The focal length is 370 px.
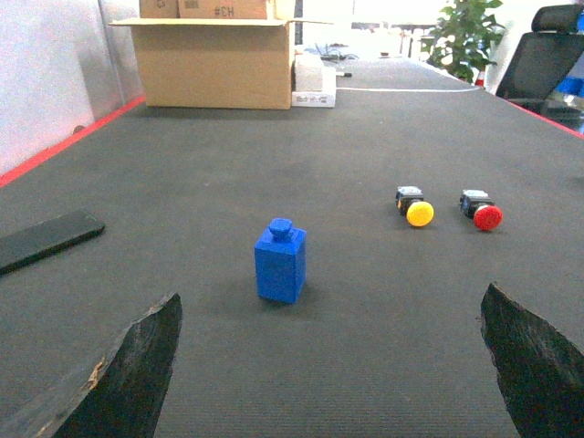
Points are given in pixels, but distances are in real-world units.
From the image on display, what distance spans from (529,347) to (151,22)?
3.642ft

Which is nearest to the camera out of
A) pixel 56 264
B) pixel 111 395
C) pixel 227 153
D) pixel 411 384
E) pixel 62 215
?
pixel 111 395

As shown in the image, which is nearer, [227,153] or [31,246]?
[31,246]

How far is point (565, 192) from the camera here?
67.4cm

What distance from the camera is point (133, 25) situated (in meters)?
0.940

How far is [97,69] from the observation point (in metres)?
1.041

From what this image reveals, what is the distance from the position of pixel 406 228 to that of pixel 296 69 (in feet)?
2.565

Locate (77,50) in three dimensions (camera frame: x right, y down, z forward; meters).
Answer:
(-0.578, -0.461, 0.954)

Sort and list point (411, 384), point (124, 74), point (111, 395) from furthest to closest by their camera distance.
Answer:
point (124, 74), point (411, 384), point (111, 395)

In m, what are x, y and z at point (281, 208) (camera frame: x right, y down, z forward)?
(-0.030, -0.032, 0.608)

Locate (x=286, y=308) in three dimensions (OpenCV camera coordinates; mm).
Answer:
(-14, 90, 410)

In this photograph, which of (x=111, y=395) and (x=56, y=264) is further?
(x=56, y=264)

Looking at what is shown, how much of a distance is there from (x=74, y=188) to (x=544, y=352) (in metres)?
0.757

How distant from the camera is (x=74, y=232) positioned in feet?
1.700

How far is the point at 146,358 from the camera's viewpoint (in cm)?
8.1

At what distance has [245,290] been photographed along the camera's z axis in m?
0.435

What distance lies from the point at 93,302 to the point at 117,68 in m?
0.986

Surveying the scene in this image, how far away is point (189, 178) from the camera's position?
2.335ft

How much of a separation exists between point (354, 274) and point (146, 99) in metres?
0.978

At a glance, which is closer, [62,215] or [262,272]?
[262,272]

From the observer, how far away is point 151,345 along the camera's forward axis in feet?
0.276

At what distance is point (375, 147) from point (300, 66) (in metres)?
0.434

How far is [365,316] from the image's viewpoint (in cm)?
40.2
